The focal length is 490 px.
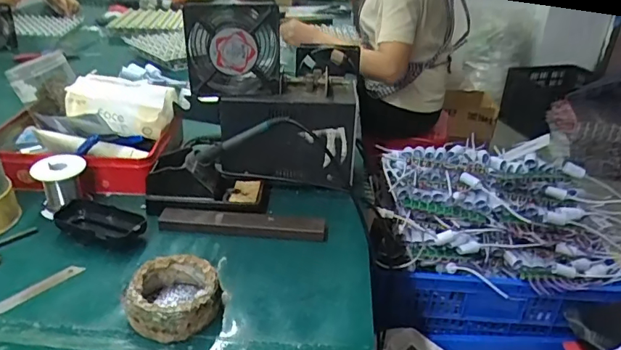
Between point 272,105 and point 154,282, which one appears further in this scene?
point 272,105

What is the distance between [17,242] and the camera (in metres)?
0.582

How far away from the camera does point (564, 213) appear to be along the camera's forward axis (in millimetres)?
1095

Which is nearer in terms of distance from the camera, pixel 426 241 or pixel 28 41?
pixel 426 241

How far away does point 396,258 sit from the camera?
1.093m

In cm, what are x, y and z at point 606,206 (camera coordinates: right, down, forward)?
(70.5, 7.5, 117.3)

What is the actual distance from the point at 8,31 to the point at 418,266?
114.7 centimetres

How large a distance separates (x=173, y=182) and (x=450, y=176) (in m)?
0.745

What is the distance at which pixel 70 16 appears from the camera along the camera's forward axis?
4.974ft

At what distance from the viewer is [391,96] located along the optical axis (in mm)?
1370

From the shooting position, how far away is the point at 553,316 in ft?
3.662

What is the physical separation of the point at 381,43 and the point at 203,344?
955mm

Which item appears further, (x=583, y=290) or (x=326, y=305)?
(x=583, y=290)

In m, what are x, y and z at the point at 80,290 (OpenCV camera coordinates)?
(-0.244, 0.123, 0.523)

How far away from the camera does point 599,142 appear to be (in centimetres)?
232.0

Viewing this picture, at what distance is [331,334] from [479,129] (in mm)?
1896

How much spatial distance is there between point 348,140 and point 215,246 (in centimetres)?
22.6

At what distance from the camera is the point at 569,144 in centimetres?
226.1

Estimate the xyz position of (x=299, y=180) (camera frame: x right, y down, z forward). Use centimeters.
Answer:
(-1.5, 0.8, 69.0)

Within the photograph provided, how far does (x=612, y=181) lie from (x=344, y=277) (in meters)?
2.274

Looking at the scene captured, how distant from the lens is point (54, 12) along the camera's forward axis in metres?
1.488

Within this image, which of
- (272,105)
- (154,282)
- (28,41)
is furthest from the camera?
(28,41)

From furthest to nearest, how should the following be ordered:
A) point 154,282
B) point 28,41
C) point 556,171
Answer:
1. point 28,41
2. point 556,171
3. point 154,282
